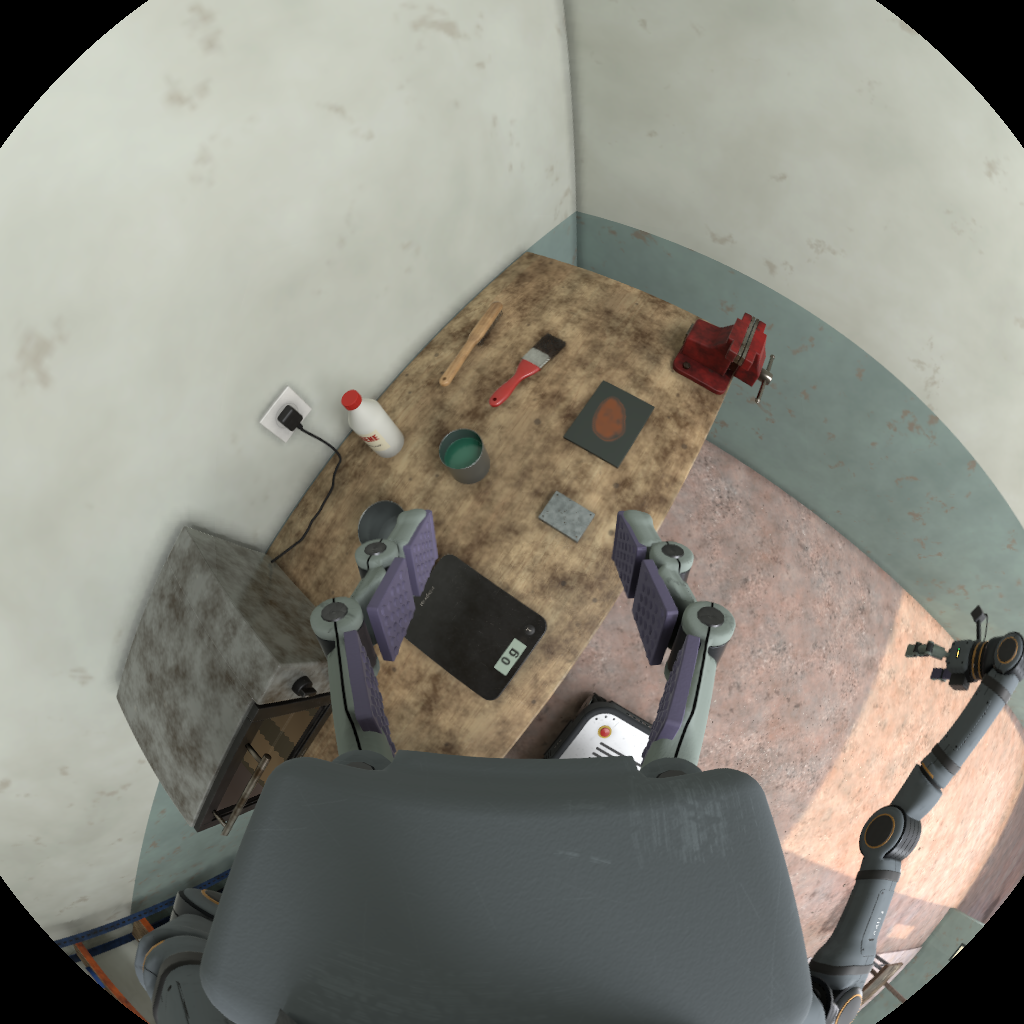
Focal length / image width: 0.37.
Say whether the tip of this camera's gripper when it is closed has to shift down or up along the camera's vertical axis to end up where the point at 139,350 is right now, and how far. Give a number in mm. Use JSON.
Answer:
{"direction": "up", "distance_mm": 231}

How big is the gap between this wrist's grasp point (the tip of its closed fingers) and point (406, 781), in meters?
0.101

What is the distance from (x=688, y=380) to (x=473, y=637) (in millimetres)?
667

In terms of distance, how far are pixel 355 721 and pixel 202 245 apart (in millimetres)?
593

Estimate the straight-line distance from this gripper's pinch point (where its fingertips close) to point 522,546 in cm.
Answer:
51.8

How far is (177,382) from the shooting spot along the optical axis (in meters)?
0.376

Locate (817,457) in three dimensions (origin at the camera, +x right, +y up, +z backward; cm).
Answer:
(123.1, 22.0, -116.8)

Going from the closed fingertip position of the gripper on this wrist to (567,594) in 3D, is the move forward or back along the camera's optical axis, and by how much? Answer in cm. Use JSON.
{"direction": "forward", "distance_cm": 48.2}

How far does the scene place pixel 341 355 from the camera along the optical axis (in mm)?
638

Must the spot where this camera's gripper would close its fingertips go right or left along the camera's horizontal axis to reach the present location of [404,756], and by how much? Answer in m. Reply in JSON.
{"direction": "left", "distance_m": 0.021}

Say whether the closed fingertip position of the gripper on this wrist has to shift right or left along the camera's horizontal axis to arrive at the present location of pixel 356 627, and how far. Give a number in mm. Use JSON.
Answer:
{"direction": "left", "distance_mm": 45}

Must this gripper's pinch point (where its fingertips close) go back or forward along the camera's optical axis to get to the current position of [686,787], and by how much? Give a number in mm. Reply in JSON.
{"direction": "back", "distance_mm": 101}

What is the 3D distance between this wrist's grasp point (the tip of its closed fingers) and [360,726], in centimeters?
8.7

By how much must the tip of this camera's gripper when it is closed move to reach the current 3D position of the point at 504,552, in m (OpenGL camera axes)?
(-0.018, -0.056, -0.517)

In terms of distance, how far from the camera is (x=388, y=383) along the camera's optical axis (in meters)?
0.800

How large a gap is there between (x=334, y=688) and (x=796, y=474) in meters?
1.821

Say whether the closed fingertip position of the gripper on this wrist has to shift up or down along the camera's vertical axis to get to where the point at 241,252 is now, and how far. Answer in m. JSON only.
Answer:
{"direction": "up", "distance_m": 0.383}

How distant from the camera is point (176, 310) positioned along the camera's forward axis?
12.43 inches

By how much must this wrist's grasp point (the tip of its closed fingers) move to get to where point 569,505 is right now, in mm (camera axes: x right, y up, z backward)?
(95, 26, -510)

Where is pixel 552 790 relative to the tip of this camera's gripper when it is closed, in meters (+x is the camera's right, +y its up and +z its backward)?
(0.001, -0.023, 0.097)
